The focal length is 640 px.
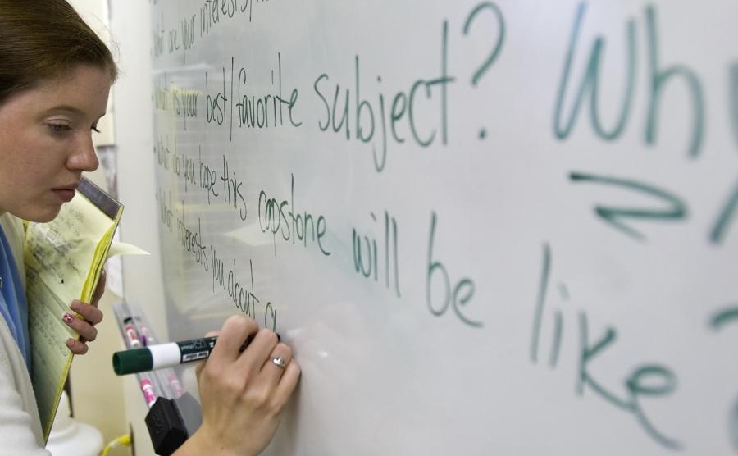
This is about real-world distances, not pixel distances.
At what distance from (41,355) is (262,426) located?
1.38 feet

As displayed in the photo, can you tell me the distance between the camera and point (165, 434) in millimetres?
836

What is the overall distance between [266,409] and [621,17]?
445mm

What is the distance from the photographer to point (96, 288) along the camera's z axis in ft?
2.97

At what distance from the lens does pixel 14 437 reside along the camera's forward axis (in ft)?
1.65

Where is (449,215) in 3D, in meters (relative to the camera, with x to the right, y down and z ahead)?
(0.04, -0.01, 0.34)

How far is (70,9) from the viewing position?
0.70 meters

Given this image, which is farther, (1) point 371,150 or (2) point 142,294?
(2) point 142,294

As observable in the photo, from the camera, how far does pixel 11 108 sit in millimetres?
625

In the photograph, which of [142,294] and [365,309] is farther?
[142,294]

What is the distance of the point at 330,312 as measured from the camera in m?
0.49

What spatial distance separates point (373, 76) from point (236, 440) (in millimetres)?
346

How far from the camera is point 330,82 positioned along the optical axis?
0.46m

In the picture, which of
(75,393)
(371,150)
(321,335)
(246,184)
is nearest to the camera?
(371,150)

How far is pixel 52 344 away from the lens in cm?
79

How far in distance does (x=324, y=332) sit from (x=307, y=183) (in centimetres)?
12

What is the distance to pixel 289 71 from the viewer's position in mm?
528

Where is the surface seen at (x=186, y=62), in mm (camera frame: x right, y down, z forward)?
(-250, -226, 862)

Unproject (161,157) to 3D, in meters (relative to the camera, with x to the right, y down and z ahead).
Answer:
(-0.36, -0.12, 1.10)

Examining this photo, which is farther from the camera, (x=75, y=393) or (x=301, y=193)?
(x=75, y=393)

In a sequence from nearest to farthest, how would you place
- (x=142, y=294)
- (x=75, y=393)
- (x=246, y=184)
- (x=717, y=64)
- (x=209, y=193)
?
(x=717, y=64)
(x=246, y=184)
(x=209, y=193)
(x=142, y=294)
(x=75, y=393)

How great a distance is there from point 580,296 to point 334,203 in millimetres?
232

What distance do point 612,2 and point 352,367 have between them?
0.31 meters
